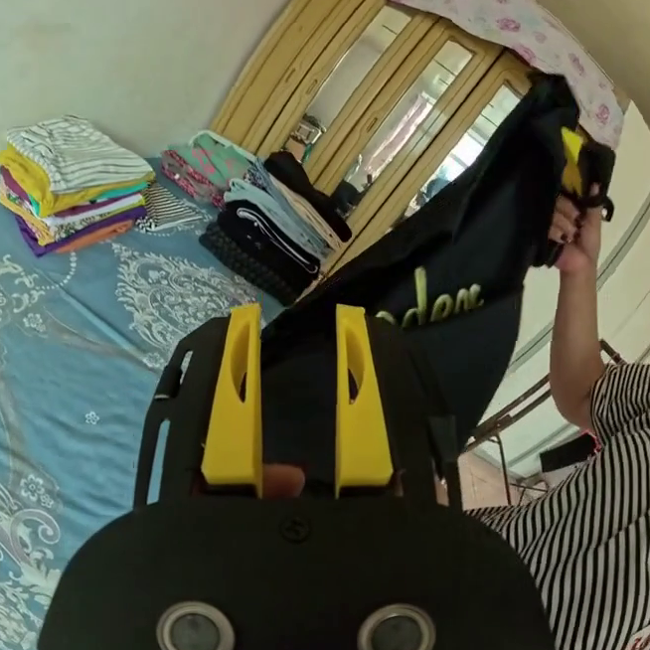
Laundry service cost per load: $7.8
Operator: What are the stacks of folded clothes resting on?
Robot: A bed with a blue patterned cover
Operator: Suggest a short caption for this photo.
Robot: Folding laundry on a bed
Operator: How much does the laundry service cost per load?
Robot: The laundry service costs $7.8 per load.
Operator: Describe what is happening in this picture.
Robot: A person in a striped top uses grippers with yellow jaws to hold up a black garment over a bed with stacks of folded clothes.
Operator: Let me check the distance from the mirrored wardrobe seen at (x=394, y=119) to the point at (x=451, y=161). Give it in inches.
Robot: 17.3 inches
